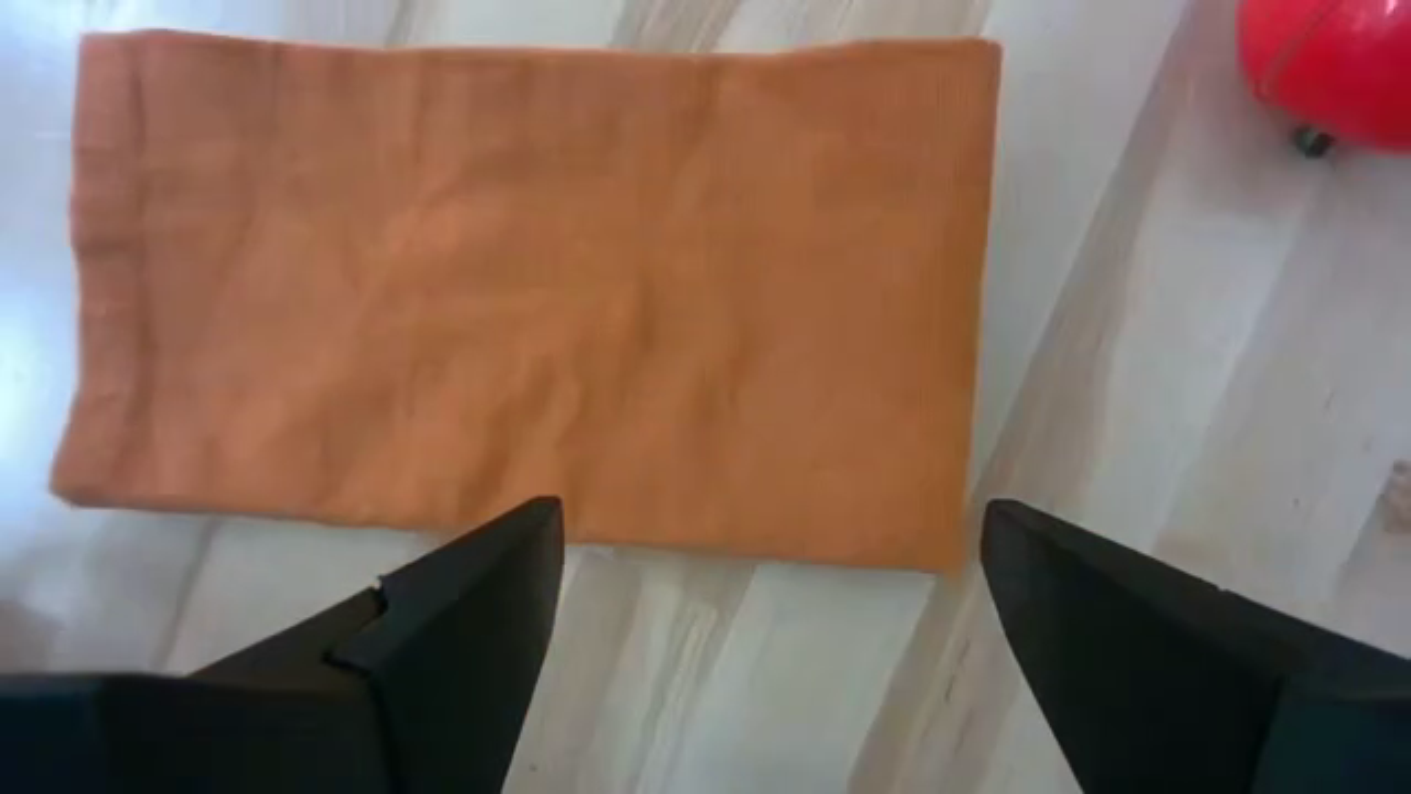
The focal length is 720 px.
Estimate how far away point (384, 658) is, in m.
0.06
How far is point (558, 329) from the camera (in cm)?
18.1
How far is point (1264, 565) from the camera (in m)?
0.18
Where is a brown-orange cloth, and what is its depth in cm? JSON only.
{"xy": [488, 276], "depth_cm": 18.2}
